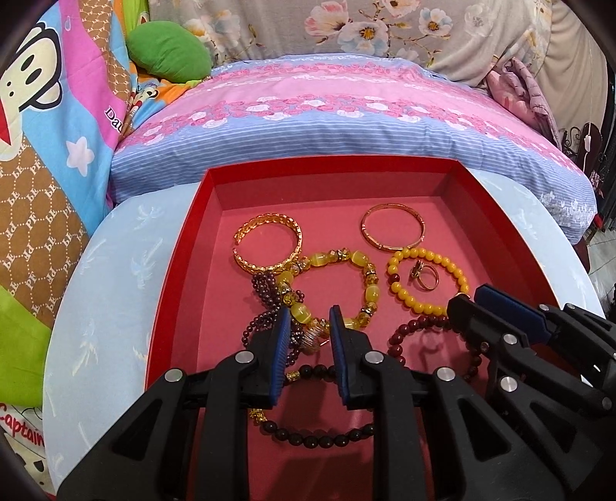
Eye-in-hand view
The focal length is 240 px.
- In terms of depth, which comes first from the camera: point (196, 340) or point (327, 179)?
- Point (196, 340).
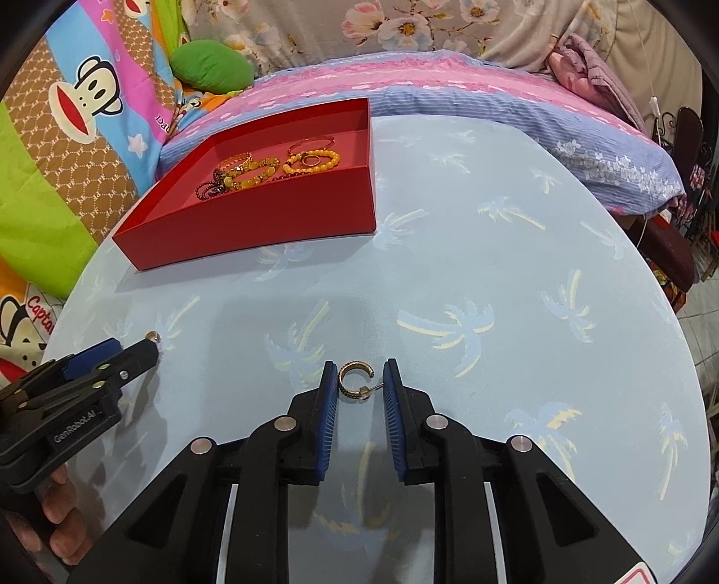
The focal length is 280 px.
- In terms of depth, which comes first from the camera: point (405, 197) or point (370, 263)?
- Point (370, 263).
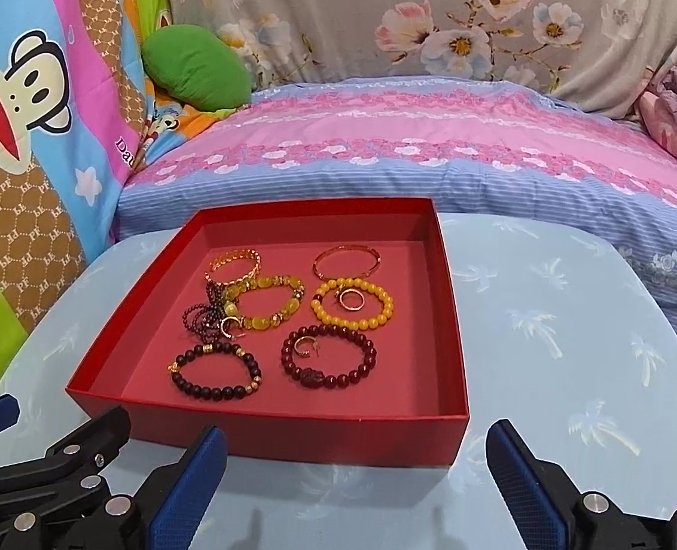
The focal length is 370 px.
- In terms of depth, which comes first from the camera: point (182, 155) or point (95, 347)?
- Point (95, 347).
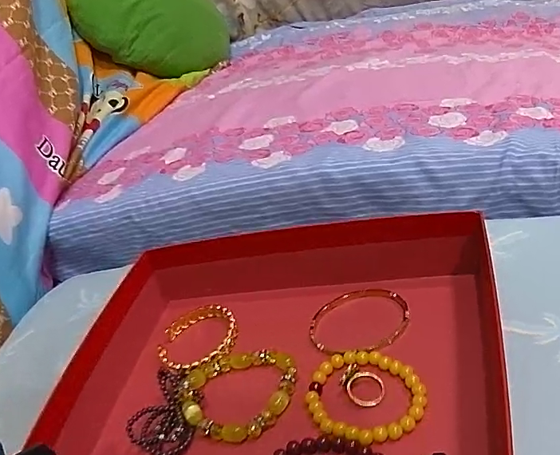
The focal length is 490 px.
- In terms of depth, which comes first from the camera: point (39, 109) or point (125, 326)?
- Point (125, 326).
